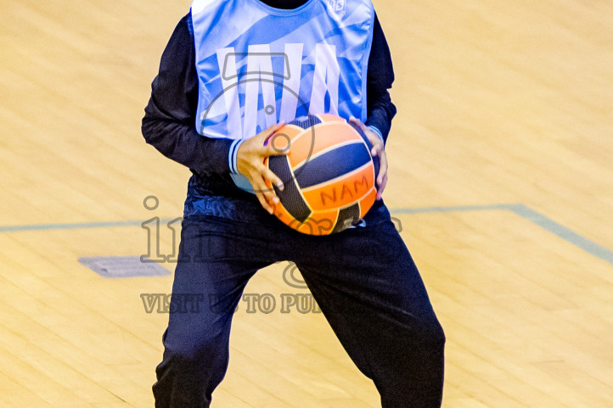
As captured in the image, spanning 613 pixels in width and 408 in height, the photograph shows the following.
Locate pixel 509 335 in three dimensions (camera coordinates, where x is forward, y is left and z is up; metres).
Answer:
(12.26, -0.60, -0.39)

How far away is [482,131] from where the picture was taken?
16.2m

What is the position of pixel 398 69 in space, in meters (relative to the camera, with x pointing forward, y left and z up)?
(17.69, -0.39, 0.57)

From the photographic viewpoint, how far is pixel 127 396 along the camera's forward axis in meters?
11.1

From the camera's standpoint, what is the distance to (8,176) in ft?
48.1

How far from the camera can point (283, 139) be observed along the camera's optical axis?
8.62 m

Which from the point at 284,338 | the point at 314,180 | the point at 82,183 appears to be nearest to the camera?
the point at 314,180

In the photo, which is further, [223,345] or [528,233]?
[528,233]

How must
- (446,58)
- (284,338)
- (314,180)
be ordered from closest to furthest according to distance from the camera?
1. (314,180)
2. (284,338)
3. (446,58)

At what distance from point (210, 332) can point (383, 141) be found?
1.86ft

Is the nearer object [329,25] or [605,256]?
[329,25]

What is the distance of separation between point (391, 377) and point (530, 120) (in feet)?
24.5

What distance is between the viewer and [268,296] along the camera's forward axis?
12821 mm

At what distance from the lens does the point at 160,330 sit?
12.1m

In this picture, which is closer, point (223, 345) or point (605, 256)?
point (223, 345)

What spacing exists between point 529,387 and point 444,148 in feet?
14.2

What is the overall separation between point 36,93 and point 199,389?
785cm

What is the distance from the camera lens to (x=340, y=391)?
11.4m

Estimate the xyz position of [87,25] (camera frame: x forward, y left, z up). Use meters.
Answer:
(18.58, 0.98, 0.80)

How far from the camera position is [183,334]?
8.74 metres

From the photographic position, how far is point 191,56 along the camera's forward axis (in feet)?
29.1

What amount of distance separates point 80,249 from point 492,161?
2.64 meters

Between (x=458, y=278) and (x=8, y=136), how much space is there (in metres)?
2.87
